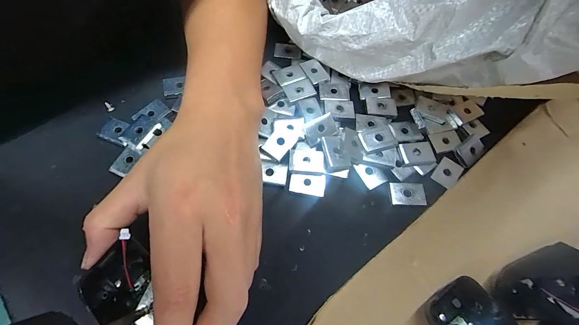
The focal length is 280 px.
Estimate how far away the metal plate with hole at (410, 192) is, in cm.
22.1
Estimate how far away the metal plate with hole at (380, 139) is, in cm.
23.2
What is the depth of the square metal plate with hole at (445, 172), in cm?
23.0
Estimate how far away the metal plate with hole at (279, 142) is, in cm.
22.6
